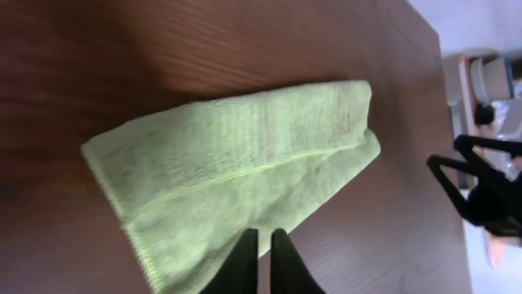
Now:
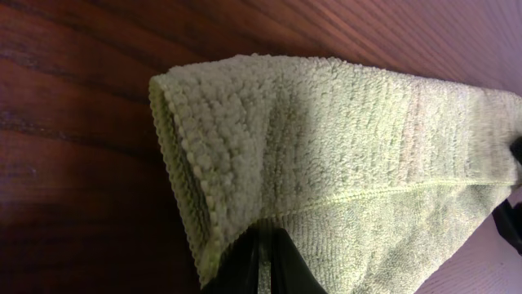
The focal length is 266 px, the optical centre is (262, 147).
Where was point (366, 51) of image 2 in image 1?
[235, 80]
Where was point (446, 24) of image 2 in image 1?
[303, 44]
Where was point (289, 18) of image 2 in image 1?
[172, 76]
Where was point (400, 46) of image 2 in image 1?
[263, 69]
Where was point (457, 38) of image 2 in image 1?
[316, 51]
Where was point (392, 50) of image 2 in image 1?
[257, 74]
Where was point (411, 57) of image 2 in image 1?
[275, 74]
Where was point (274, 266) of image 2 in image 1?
on the gripper
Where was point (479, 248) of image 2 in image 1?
[373, 194]
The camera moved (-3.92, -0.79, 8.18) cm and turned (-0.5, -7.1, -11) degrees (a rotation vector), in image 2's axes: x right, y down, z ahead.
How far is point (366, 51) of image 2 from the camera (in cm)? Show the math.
In image 1: (235, 80)
Lens distortion: small
Corrected for the turn = (235, 80) rotated by (0.5, 7.1, 11) degrees = (281, 77)
Disparity in x = 281 − 366 = -85 px
Pixels from centre = 281 − 262 = 19 px
Depth = (focal length × move right − pixels from centre × move ahead) ÷ disparity = (266 × (-3.92) − 19 × 8.18) ÷ (-85) = (-1042.72 − 155.42) ÷ (-85) = -1198.14 ÷ (-85) = 14.1 cm
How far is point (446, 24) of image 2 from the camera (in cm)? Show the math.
In image 1: (303, 44)
Lens distortion: small
Corrected for the turn = (303, 44) rotated by (0.5, 7.1, 11) degrees = (358, 51)
Disparity in x = 358 − 446 = -88 px
Pixels from centre = 358 − 262 = 96 px
Depth = (focal length × move right − pixels from centre × move ahead) ÷ disparity = (266 × (-3.92) − 96 × 8.18) ÷ (-88) = (-1042.72 − 785.28) ÷ (-88) = -1828 ÷ (-88) = 20.8 cm
